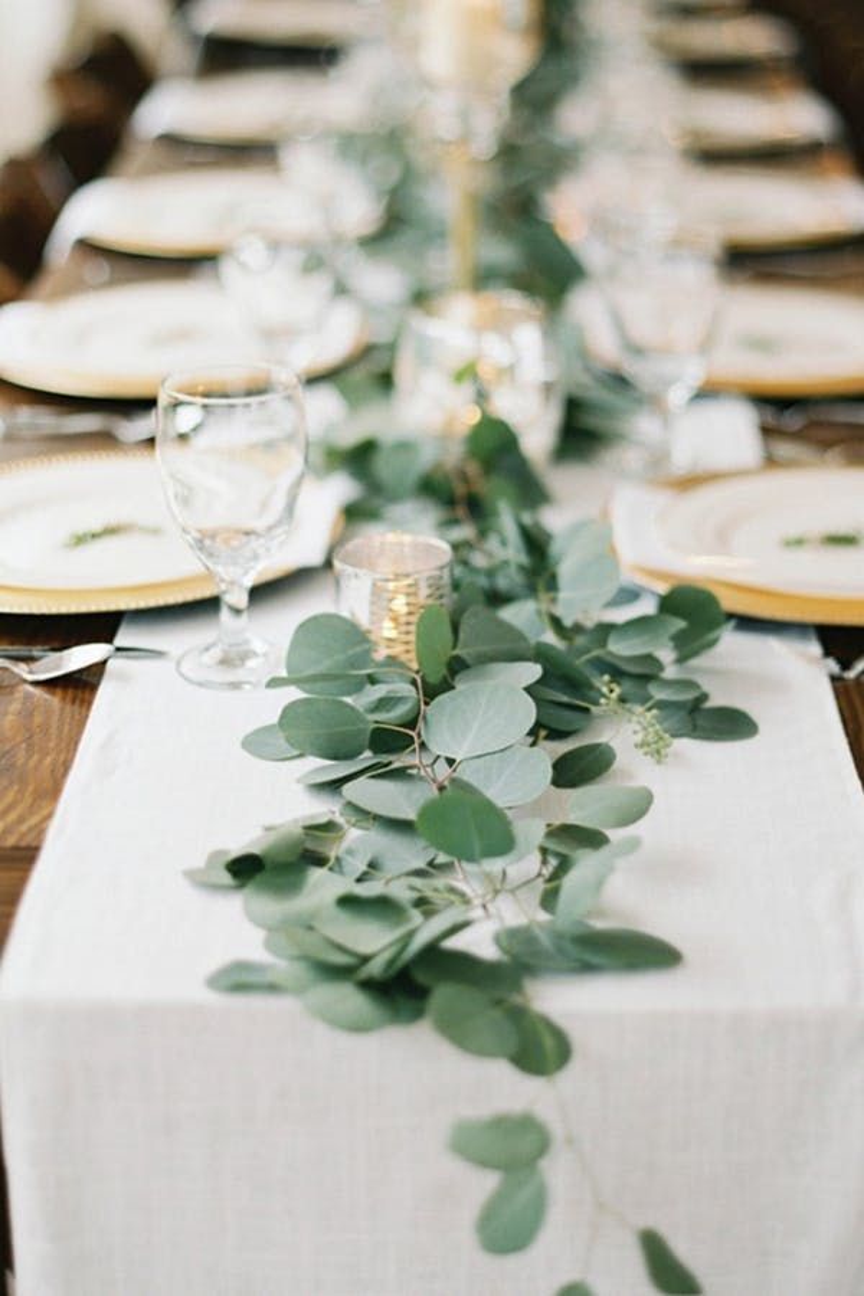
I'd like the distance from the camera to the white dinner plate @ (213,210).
2.70 m

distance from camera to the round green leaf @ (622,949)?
1.27 m

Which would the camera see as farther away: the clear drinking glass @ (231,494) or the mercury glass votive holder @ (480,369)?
the mercury glass votive holder

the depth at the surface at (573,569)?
1.56 m

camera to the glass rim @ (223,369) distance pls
1.57 m

